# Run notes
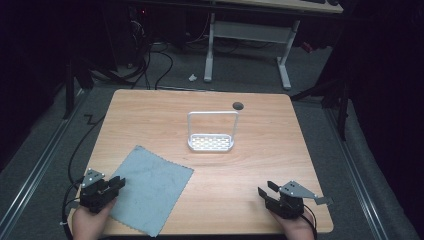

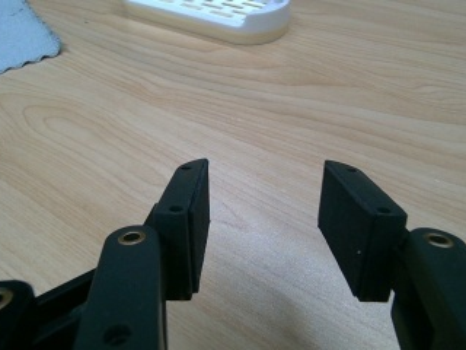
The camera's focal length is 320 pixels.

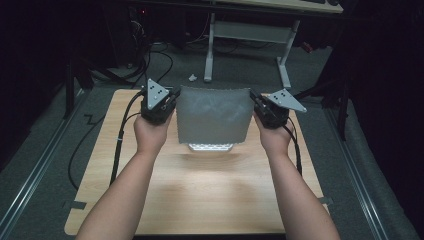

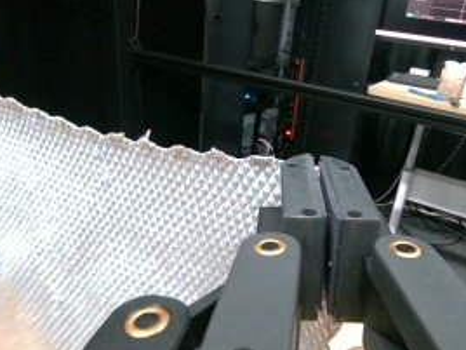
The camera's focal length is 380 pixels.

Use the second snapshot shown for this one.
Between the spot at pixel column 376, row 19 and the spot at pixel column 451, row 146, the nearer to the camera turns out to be the spot at pixel column 451, row 146.
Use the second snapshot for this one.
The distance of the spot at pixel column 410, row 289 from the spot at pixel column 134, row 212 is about 12.8 centimetres.
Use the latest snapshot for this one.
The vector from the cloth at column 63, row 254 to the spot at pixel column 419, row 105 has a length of 97.3 centimetres.
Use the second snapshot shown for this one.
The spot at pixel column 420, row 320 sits 6.3 centimetres from the camera.
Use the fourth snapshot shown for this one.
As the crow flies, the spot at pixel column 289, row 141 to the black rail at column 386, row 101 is 114.8 centimetres.
